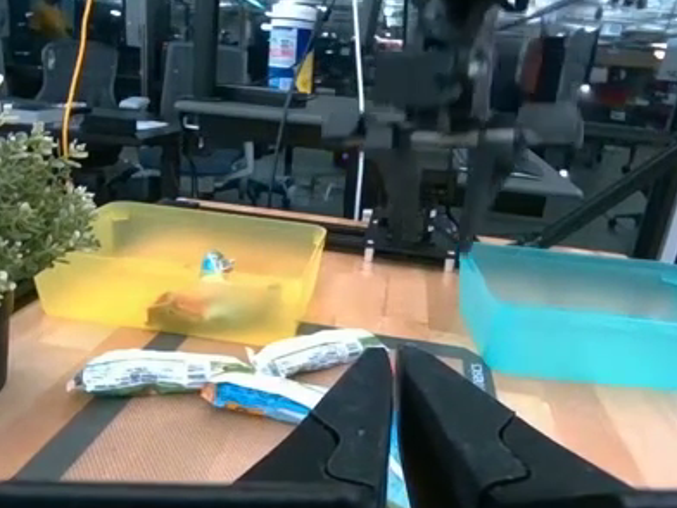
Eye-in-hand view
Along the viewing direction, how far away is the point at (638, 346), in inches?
18.4
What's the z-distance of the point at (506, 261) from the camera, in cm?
63.2
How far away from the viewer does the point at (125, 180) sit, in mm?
1931
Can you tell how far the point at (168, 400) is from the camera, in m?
0.398
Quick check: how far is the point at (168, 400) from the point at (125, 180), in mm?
1693
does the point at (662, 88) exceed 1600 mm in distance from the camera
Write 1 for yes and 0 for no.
1
